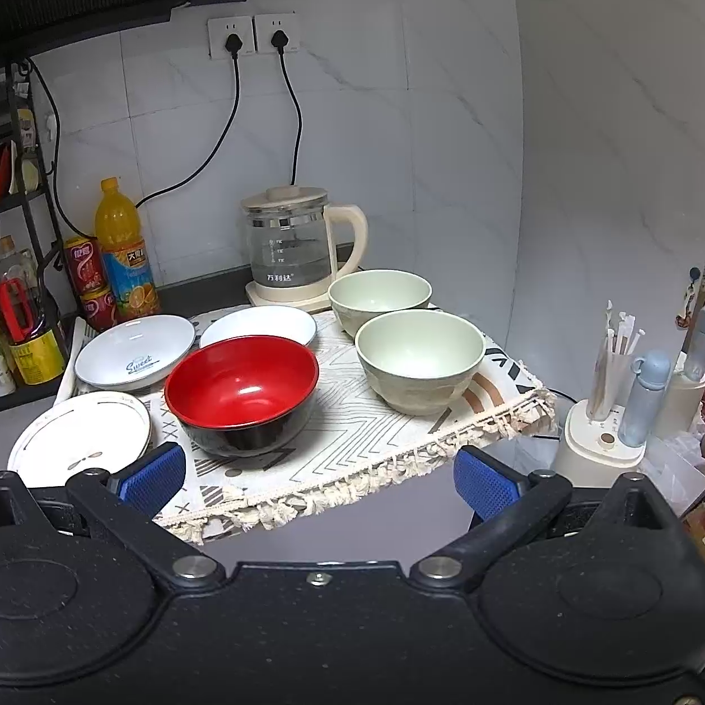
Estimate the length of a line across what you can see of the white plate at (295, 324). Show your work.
True size: about 17.5 cm
Edge pixels: (208, 327), (315, 324)
Size in pixels = sqrt((315 - 208)^2 + (327 - 324)^2) = 107 px
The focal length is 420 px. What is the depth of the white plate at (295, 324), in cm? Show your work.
Distance from the camera = focal length * true size / size in pixels = 420 * 17.5 / 107 = 68.7 cm
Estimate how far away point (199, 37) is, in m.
0.603
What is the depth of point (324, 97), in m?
0.752
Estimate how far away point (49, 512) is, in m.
0.077
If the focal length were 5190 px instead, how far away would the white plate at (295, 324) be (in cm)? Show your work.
Distance from the camera = focal length * true size / size in pixels = 5190 * 17.5 / 107 = 848.8 cm
